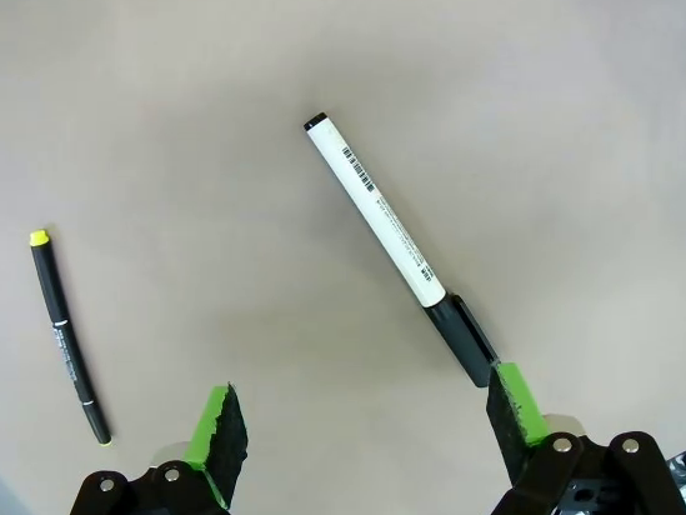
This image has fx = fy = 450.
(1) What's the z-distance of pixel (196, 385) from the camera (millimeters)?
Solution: 217 mm
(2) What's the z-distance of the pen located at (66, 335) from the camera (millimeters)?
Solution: 203 mm
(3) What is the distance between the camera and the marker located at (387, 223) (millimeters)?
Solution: 179 mm
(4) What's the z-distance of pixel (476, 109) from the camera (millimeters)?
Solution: 164 mm
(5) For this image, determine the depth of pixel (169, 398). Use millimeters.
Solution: 222 mm
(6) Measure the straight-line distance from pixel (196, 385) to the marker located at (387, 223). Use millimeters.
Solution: 128 mm
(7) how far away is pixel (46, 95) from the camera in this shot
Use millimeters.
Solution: 169 mm
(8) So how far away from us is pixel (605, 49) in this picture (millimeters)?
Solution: 150 mm
